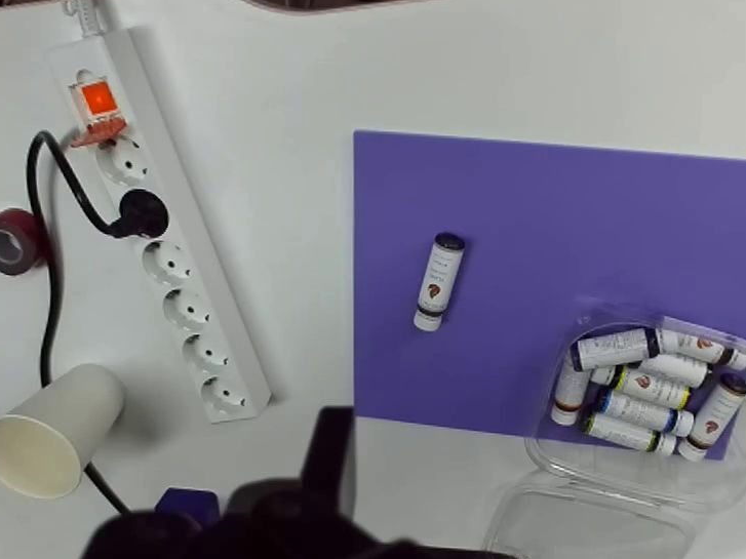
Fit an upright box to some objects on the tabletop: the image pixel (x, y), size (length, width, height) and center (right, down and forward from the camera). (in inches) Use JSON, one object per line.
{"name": "white power strip", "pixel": [102, 80], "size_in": [12.5, 2.4, 1.5], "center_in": [-6.3, -1.1, 24.7]}

